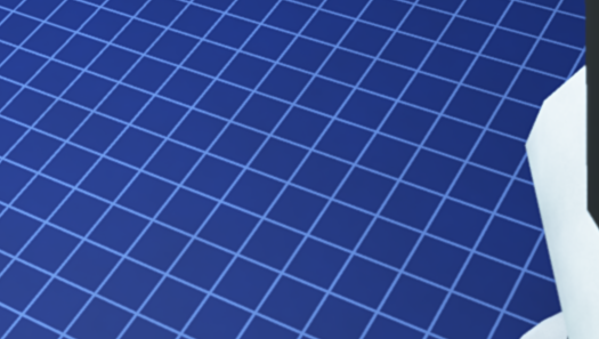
Quick one: depth of the spot at pixel [48, 112]?
[A] 77 inches
[B] 16 inches
[C] 27 inches
[D] 45 inches
[C]

How far does the camera sit from the spot at pixel [576, 61]?
[A] 26 inches
[B] 40 inches
[A]

How far away does the spot at pixel [116, 296] sit from the point where this was shot?
[A] 89 inches
[B] 45 inches
[C] 23 inches
[D] 178 inches
[C]

What's the camera's distance to the spot at pixel [548, 332]?
[A] 9 inches
[B] 19 inches
[C] 4 inches
[B]

What's the distance to the spot at pixel [361, 104] from the camera position?
[A] 26 inches
[B] 54 inches
[A]

I wonder if the spot at pixel [325, 147] is further away from the camera than the spot at pixel [77, 22].
[A] No
[B] Yes
[A]

How far is the spot at pixel [116, 296] from the spot at pixel [576, 61]?
[A] 13 inches
[B] 27 inches
[C] 19 inches
[A]

